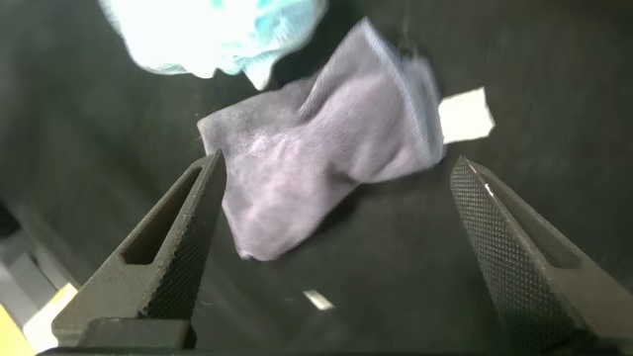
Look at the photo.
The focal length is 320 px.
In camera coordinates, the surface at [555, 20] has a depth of 7.2 in.
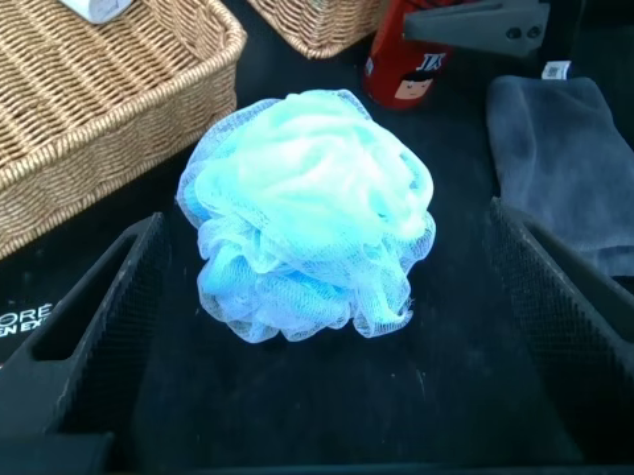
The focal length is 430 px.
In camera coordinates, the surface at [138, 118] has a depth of 9.4 in.
